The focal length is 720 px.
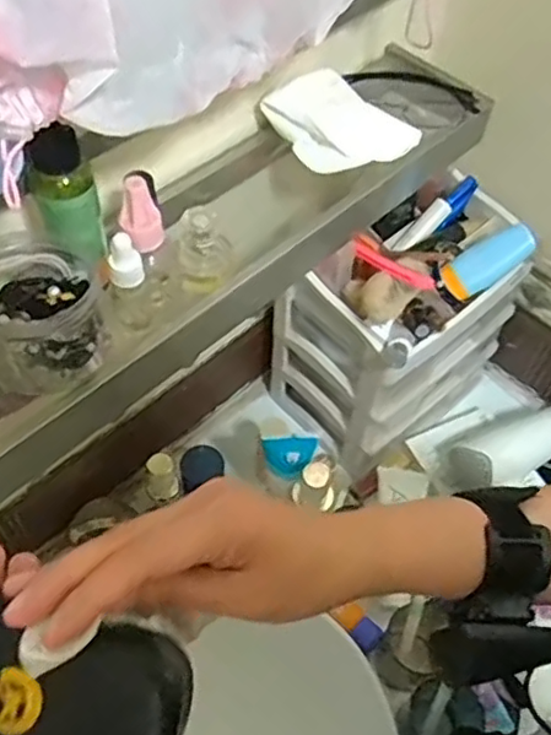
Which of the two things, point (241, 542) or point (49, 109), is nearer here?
point (241, 542)

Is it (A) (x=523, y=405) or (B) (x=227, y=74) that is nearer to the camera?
(B) (x=227, y=74)

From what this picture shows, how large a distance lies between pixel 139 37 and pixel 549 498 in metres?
0.309

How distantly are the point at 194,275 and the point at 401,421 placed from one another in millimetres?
407

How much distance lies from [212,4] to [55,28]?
0.421 feet

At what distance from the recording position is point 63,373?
0.446m

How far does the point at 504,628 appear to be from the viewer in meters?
0.364

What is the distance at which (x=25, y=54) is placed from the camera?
32.4cm

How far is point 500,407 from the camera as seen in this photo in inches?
39.93

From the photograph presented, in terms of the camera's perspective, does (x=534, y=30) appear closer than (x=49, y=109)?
No

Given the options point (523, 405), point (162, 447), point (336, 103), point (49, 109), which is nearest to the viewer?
point (49, 109)

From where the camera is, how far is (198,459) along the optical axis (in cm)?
78.0

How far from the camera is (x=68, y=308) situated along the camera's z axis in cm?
43.8

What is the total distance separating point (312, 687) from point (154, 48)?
0.581m

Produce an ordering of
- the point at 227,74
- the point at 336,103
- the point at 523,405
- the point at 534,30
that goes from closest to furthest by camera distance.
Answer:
the point at 227,74 < the point at 336,103 < the point at 534,30 < the point at 523,405

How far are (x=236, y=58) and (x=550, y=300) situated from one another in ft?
1.760

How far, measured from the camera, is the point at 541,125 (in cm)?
78.5

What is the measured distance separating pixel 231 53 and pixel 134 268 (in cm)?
14.3

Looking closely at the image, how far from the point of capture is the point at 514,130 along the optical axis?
0.817m

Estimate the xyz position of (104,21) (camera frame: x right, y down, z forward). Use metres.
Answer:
(-0.073, -0.148, 0.325)

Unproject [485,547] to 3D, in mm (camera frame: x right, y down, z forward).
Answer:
(109, 94, 365)

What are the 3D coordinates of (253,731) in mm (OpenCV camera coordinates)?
(-22, 367, 697)

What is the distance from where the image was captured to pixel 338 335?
2.501 ft
